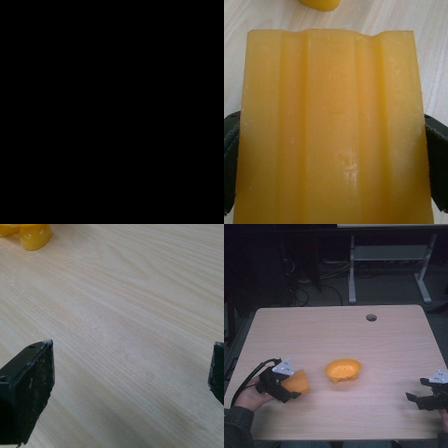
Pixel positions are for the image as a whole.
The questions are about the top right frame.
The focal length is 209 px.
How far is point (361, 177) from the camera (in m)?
0.071
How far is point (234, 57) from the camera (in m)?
0.183
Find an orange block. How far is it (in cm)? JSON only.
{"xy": [330, 127], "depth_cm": 7.4}
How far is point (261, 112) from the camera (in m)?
0.076
